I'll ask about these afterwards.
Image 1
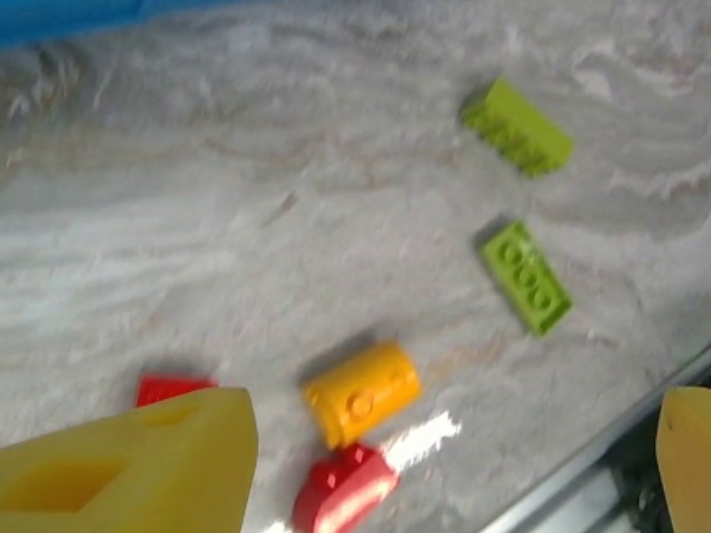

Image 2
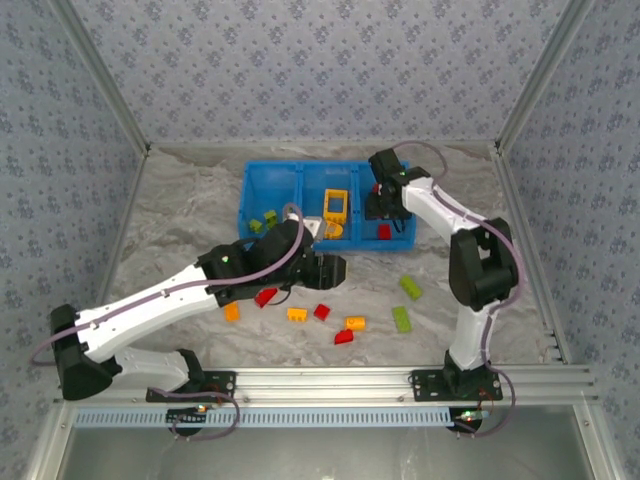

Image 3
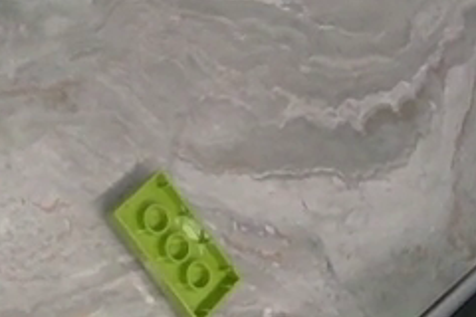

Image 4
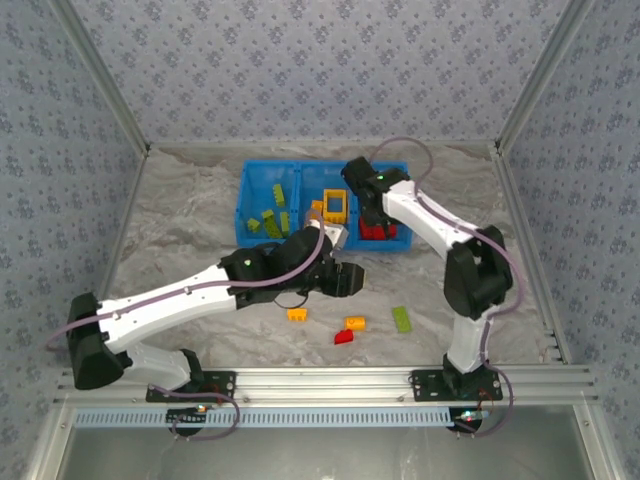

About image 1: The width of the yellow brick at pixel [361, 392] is 0.033m.
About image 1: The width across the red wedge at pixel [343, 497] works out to 0.032m.
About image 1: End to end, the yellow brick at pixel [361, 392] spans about 0.051m.
